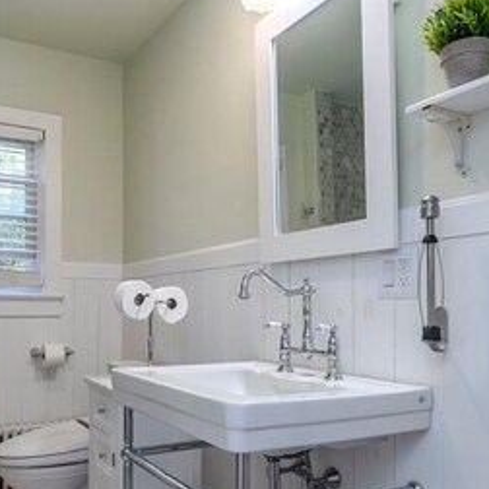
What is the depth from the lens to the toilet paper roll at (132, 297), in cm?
224.0
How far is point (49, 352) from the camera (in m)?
3.018
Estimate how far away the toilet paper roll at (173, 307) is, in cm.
222.7
